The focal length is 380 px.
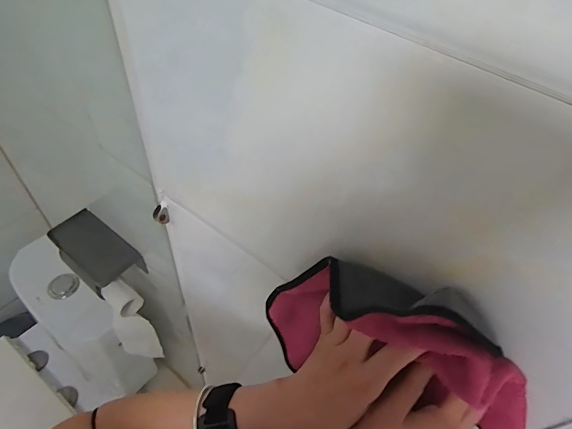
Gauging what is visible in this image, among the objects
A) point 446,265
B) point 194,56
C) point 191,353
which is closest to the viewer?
point 446,265

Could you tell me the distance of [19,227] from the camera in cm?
116.9

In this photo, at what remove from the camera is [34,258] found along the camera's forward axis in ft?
3.33

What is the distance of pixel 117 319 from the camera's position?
0.87 meters

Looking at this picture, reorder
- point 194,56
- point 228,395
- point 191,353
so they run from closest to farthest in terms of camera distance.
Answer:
point 194,56 → point 228,395 → point 191,353

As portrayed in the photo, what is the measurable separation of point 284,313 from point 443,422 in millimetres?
184

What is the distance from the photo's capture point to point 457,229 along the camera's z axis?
24.2 cm

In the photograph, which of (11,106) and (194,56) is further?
(11,106)

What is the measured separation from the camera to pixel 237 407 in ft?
1.14

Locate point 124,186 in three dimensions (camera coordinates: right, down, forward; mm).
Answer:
(-327, -56, 767)

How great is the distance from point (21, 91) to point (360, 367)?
107.6 cm

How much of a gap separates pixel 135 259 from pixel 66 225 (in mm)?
165

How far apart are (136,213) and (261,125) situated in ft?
1.71

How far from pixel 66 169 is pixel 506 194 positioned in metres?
1.28

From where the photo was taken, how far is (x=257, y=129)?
0.32 m

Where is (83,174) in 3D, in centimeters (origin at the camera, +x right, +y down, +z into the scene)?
(-66.1, -13.2, 123.9)

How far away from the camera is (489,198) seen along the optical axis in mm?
218

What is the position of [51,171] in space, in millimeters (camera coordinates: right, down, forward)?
(-718, -132, 1162)

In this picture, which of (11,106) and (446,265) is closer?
(446,265)

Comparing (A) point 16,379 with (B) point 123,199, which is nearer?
(B) point 123,199

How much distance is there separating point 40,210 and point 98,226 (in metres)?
0.59

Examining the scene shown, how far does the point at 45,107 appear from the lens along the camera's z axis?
1041 mm

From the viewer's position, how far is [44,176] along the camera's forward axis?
1153 mm
